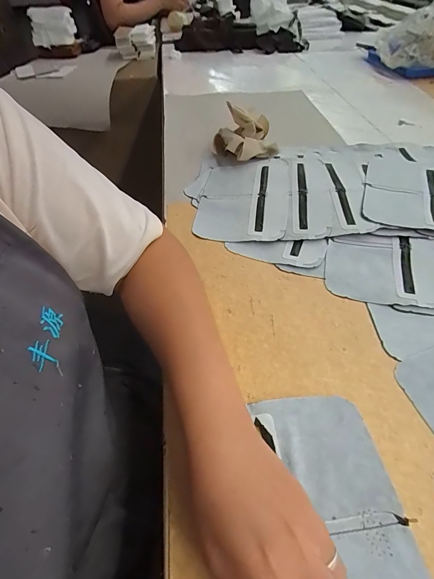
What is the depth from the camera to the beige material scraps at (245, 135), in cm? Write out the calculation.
Edges: (218, 131), (278, 152)
Real size across the line of sight ≈ 11.7 cm
Size in pixels = √((278 − 218)² + (152 − 131)²) = 64 px
Focal length ≈ 320 px
Depth = focal length × real size ÷ size in pixels = 320 × 11.7 ÷ 64 = 58.5 cm
